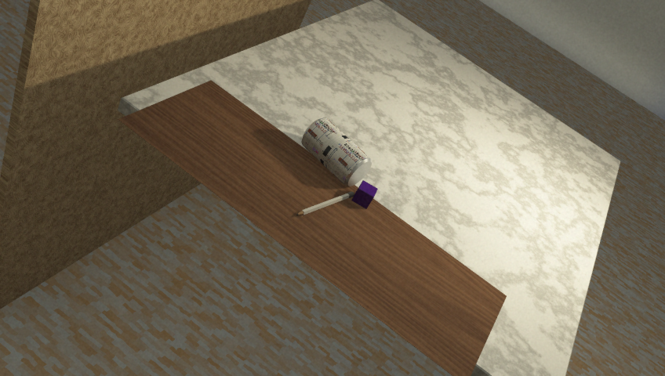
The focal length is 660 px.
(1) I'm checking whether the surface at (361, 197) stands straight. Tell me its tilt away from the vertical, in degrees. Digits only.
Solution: 0
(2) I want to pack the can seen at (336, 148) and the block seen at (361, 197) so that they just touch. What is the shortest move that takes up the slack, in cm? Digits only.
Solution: 1.2
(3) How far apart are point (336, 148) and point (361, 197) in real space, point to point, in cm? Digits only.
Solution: 9.6
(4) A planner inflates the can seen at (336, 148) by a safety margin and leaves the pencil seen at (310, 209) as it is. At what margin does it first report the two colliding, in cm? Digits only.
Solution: 1.2
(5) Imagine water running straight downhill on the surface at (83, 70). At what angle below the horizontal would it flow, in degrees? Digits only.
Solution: 90
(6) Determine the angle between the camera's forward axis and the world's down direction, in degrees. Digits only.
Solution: 55
